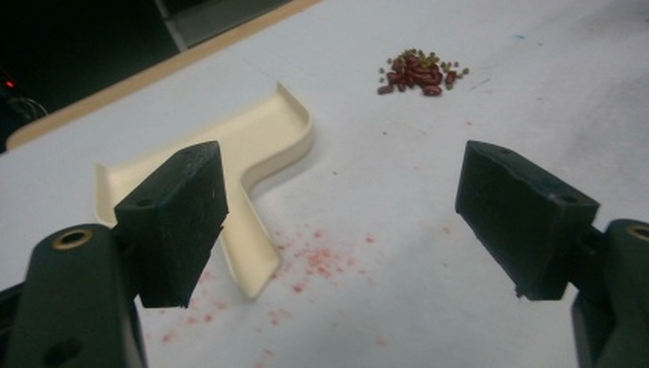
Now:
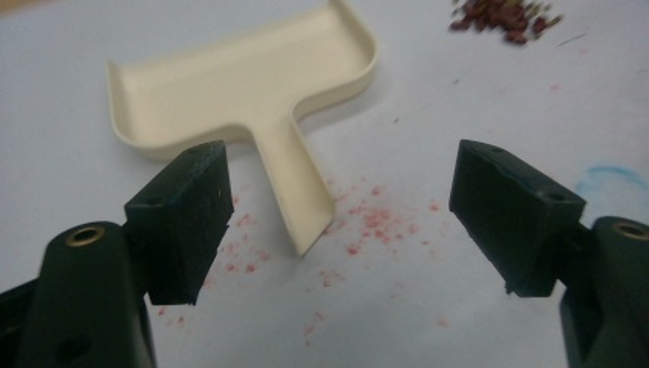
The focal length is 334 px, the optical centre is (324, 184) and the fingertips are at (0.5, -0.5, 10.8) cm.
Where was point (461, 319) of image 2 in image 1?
[398, 336]
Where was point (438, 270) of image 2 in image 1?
[376, 295]
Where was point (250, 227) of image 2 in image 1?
[209, 282]
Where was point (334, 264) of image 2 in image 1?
[282, 303]
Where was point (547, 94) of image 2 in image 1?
[462, 130]
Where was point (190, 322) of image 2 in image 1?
out of view
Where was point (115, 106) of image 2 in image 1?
[99, 199]
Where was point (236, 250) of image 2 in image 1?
[196, 304]
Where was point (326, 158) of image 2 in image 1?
[275, 213]
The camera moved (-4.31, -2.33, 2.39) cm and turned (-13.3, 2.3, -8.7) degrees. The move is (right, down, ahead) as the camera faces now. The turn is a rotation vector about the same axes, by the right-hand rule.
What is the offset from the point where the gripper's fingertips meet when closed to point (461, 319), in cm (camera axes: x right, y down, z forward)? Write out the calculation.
In image 1: (398, 336)
Lens distortion: small
Without the rotation = (398, 336) rotated by (13.3, -2.3, 8.7) degrees = (363, 257)
Parallax in x = 363 − 461 = -98 px
Pixels from centre = 363 − 324 = 39 px
Depth = (focal length × move right − pixels from centre × move ahead) ÷ parallax = (334 × (-4.31) − 39 × 2.39) ÷ (-98) = (-1439.54 − 93.21) ÷ (-98) = -1532.75 ÷ (-98) = 15.6 cm
Right of the camera = (x − centre x) × depth ÷ focal length = (461 − 324) × 15.6 ÷ 334 = 6.4 cm
Down from the camera = (y − centre y) × depth ÷ focal length = (319 − 184) × 15.6 ÷ 334 = 6.3 cm
Offset = (right, down, depth) − fingertips = (6.4, 6.3, 15.6) − (0.5, -0.5, 10.8) = (5.9, 6.8, 4.8) cm
Between the fingers? no
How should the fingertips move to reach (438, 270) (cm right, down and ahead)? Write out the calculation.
In image 1: (376, 295)
Lens distortion: small
Without the rotation = (376, 295) rotated by (13.3, -2.3, 8.7) degrees = (349, 219)
Parallax in x = 349 − 438 = -89 px
Pixels from centre = 349 − 324 = 25 px
Depth = (focal length × move right − pixels from centre × move ahead) ÷ parallax = (334 × (-4.31) − 25 × 2.39) ÷ (-89) = (-1439.54 − 59.75) ÷ (-89) = -1499.29 ÷ (-89) = 16.8 cm
Right of the camera = (x − centre x) × depth ÷ focal length = (438 − 324) × 16.8 ÷ 334 = 5.7 cm
Down from the camera = (y − centre y) × depth ÷ focal length = (270 − 184) × 16.8 ÷ 334 = 4.3 cm
Offset = (right, down, depth) − fingertips = (5.7, 4.3, 16.8) − (0.5, -0.5, 10.8) = (5.2, 4.8, 6.0) cm
Between the fingers? no
